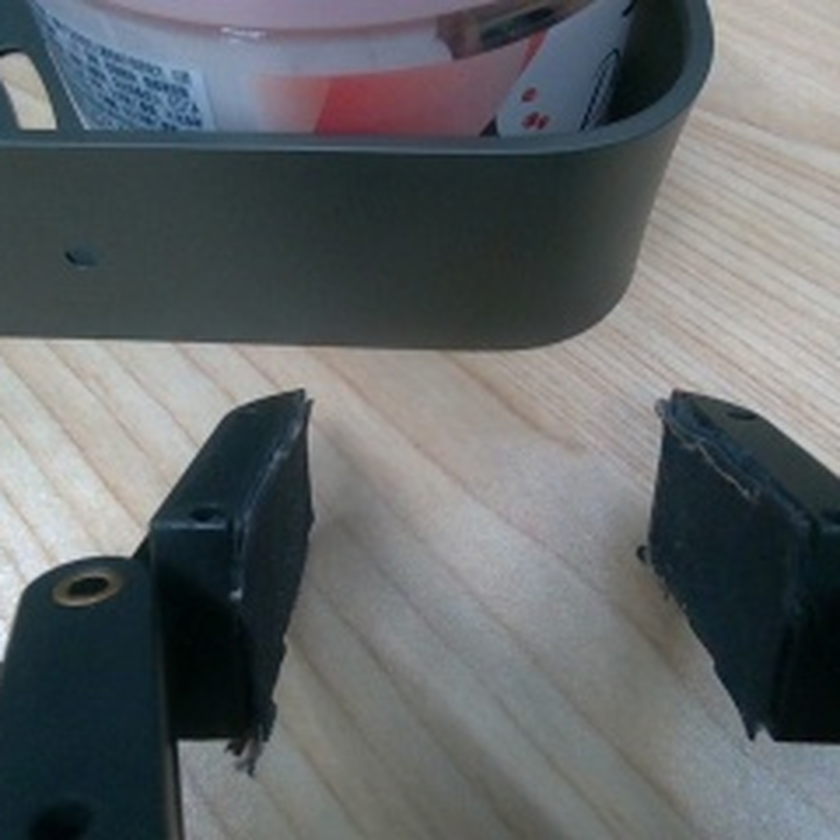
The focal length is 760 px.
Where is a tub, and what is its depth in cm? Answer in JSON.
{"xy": [337, 54], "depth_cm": 8.5}
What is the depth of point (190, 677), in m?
0.067
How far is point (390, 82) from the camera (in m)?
0.089
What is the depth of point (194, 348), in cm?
12.6
